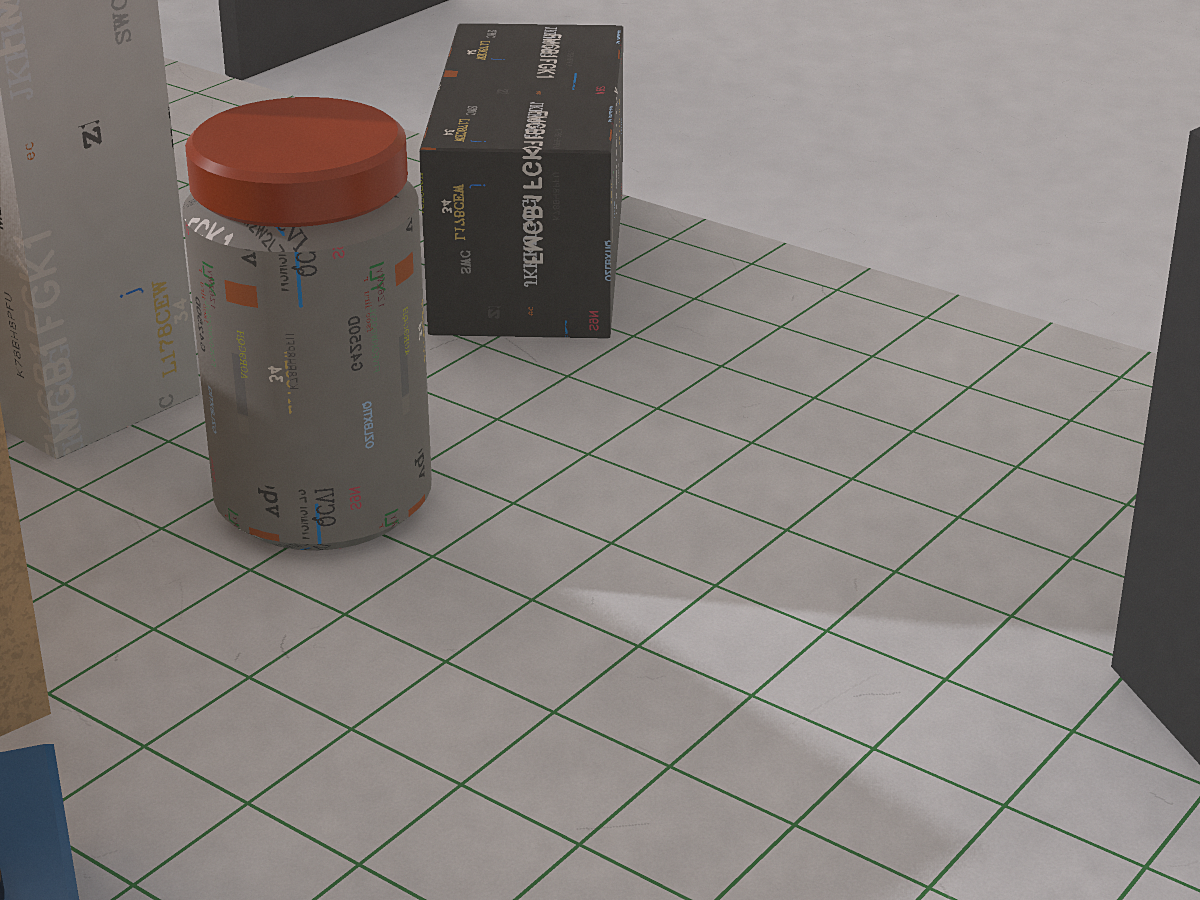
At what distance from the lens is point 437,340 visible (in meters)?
0.711

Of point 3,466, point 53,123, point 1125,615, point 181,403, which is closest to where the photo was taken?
point 3,466

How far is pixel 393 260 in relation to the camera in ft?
1.844

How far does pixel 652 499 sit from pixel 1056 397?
14.4cm

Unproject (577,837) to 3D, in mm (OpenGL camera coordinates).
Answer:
(-5, -90, -492)

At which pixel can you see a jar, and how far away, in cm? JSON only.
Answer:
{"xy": [309, 320], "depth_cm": 55.6}

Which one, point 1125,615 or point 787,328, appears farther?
point 787,328

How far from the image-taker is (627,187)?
2.802 metres

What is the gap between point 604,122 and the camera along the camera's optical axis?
27.54 inches

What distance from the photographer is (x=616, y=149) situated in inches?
28.91

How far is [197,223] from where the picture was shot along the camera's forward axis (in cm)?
55.8

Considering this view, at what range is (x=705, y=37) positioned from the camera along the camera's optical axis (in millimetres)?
3317

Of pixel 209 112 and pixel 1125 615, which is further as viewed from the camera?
pixel 209 112

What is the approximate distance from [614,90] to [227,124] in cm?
19.2

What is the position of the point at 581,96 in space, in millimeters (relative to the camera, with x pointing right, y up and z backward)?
(-6, 120, -720)

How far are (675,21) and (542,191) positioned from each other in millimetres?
2767

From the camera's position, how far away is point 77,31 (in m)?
0.595

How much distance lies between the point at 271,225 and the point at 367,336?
40 millimetres
